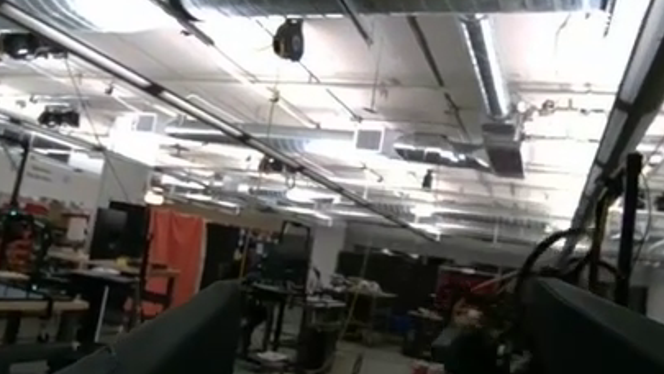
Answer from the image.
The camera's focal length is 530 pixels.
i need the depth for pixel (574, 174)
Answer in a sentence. In camera coordinates, pixel (574, 174) has a depth of 5.60 m.
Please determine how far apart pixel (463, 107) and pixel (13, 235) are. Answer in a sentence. The 3D distance between pixel (463, 107) and pixel (13, 235) comes to 3.83 m.
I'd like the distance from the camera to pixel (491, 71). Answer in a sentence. In camera coordinates, pixel (491, 71) has a depth of 3.75 m.
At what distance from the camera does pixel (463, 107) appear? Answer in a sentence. From the viewpoint of this photo, pixel (463, 107) is 5.04 m away.
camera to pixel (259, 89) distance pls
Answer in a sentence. In this image, the depth of pixel (259, 89) is roughly 5.29 m.
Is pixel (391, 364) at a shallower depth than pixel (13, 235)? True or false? False
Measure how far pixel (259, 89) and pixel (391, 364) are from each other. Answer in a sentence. Pixel (259, 89) and pixel (391, 364) sit about 3.53 m from each other.
